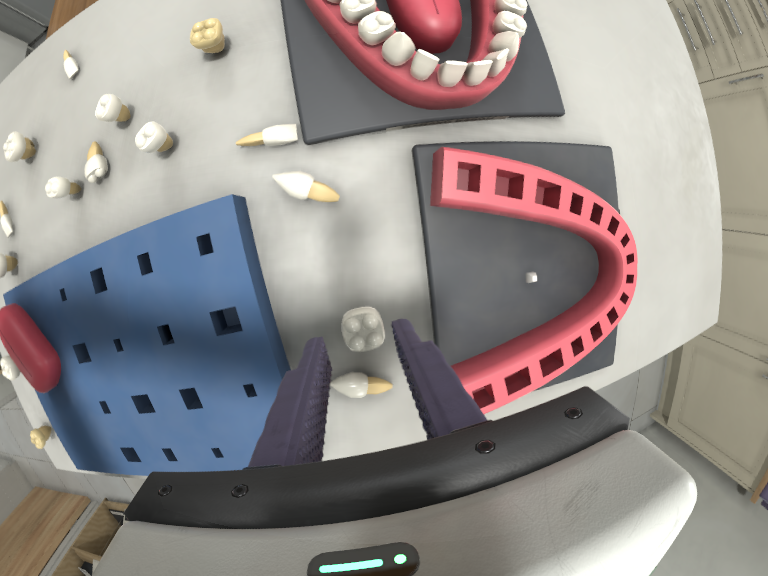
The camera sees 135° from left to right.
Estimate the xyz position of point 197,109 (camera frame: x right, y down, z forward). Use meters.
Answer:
(-0.165, -0.158, 0.226)

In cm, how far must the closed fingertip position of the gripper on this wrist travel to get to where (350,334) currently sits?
3.2

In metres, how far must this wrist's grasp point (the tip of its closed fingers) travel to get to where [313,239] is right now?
0.104

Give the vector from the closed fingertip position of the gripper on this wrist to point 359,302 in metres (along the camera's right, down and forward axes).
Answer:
(-0.006, -0.025, 0.070)

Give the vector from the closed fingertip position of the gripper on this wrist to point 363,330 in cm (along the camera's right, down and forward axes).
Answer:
(0.0, -0.6, 3.1)

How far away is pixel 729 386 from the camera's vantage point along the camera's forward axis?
2.678ft

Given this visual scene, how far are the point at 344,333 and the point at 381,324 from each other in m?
0.028

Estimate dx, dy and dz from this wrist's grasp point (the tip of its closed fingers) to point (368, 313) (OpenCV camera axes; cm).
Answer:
(0.3, -1.8, 2.9)

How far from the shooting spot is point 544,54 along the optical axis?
0.760ft

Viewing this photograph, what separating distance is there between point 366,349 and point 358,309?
0.099ft

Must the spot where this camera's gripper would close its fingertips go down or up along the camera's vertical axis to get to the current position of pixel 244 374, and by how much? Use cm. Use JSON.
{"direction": "down", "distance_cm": 3.4}

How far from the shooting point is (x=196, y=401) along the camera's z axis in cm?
26.1

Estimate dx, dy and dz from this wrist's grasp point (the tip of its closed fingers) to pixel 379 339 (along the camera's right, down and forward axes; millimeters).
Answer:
(11, 1, 30)

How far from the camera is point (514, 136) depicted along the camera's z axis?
25.8 cm

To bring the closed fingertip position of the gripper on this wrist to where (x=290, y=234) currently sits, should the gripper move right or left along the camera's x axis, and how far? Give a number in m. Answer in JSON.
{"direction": "left", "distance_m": 0.062}

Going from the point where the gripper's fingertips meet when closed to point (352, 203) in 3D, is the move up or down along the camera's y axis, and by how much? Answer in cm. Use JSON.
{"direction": "up", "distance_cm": 10.5}

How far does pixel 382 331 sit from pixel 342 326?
0.029 meters

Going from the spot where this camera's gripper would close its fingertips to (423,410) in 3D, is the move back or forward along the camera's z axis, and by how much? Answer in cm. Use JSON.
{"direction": "back", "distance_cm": 9.0}

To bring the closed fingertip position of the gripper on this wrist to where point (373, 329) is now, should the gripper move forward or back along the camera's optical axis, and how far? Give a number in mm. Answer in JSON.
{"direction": "forward", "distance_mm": 32}

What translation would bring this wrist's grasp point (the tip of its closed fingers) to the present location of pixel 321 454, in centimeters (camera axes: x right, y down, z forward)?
(-1.1, 3.1, -8.6)
